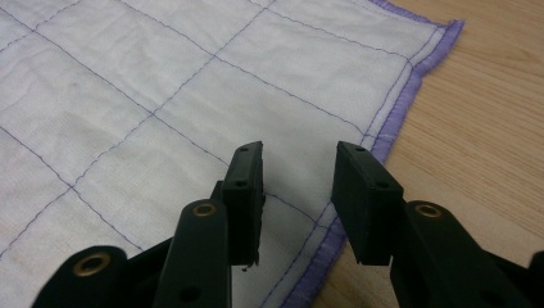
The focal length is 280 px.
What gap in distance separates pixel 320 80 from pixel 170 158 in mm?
80

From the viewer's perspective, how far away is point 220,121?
0.128 m

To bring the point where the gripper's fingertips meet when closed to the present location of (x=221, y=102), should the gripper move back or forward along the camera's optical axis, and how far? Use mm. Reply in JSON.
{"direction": "forward", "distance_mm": 20}

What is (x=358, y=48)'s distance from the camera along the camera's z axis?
0.148 meters

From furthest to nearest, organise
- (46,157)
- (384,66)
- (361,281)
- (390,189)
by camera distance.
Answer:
(384,66) > (46,157) > (361,281) > (390,189)

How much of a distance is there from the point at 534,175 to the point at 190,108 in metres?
0.150

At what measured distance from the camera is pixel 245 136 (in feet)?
0.408

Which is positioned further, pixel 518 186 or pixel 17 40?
pixel 17 40

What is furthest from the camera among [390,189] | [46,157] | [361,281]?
[46,157]

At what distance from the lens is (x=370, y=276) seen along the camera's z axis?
98mm

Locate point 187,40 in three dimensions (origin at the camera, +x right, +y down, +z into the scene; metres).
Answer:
(-0.045, -0.063, 0.152)

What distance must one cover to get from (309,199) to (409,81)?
0.080 meters

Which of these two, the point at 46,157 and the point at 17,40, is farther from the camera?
the point at 17,40

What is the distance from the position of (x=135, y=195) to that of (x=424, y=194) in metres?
0.116

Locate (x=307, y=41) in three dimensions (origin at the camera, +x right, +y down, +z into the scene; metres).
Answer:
(0.020, -0.061, 0.151)

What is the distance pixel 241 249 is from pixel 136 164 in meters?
0.069

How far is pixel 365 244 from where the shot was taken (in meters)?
0.073

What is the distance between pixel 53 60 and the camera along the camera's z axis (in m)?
0.148

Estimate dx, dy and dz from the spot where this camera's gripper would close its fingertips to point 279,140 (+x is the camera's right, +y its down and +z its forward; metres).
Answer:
(-0.005, -0.015, 0.011)

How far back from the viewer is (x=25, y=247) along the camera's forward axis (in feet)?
0.342

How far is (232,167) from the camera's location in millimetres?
83

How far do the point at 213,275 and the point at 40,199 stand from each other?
104 millimetres

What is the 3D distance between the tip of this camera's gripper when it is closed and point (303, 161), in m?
0.010

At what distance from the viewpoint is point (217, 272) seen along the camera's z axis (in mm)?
52

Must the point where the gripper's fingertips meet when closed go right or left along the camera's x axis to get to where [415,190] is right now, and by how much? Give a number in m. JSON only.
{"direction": "right", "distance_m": 0.049}

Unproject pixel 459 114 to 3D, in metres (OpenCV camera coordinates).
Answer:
(0.087, -0.018, 0.128)

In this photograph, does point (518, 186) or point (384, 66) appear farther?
point (384, 66)
